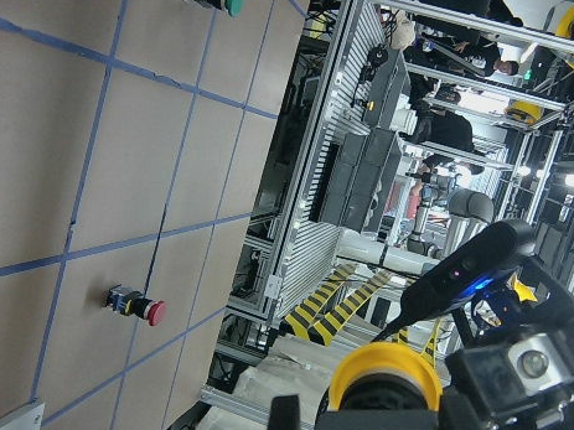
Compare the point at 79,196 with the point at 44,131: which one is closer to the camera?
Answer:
the point at 44,131
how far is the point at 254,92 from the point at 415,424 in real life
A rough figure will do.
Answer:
approx. 106 centimeters
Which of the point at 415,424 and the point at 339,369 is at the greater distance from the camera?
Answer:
the point at 339,369
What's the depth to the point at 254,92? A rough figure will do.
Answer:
approx. 115 centimeters
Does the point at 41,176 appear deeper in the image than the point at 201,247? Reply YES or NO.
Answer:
NO
